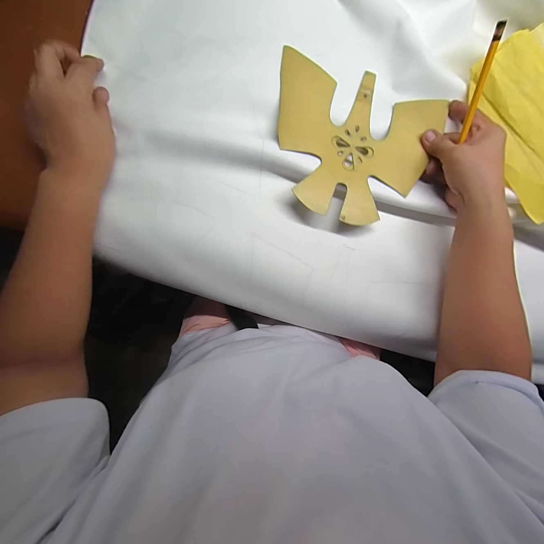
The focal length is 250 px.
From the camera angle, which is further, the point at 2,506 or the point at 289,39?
the point at 289,39

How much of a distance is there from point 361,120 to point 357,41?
0.347ft

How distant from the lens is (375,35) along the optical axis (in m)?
0.33

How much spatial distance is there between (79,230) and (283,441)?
293 mm

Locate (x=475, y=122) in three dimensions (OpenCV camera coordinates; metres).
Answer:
(0.247, -0.182, 0.304)

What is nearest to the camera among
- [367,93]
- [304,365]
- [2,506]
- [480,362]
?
[2,506]

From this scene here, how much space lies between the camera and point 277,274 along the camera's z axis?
340 mm

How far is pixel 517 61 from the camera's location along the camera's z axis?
294 mm

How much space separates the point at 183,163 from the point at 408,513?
38.5cm

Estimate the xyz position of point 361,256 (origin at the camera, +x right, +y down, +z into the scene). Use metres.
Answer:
(0.126, -0.022, 0.352)

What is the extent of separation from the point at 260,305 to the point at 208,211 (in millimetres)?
148

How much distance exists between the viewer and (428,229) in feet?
1.17

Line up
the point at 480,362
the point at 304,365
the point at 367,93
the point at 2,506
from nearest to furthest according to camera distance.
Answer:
the point at 2,506 → the point at 304,365 → the point at 480,362 → the point at 367,93

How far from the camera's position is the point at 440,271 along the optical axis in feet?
1.17

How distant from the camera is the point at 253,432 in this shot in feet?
0.63

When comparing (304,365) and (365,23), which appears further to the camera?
(365,23)

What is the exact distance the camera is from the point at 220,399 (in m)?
0.21

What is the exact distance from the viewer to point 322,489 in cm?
16.7

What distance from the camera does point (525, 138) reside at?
308 mm

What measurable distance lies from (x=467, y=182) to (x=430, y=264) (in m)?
0.12

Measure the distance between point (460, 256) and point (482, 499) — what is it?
9.52 inches

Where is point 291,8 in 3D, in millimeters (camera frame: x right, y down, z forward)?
(26, -347, 330)
